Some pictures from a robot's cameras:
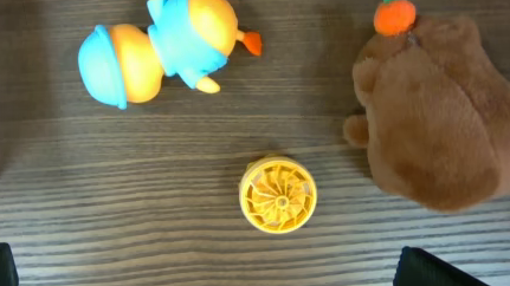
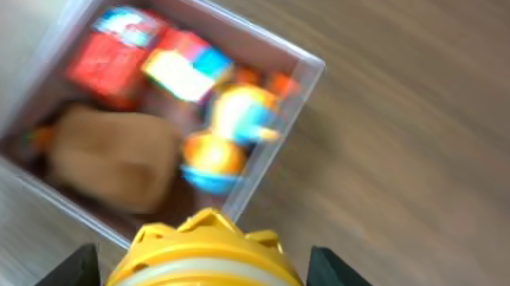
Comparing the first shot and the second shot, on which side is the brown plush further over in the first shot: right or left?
right
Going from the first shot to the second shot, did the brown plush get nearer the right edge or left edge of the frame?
left edge
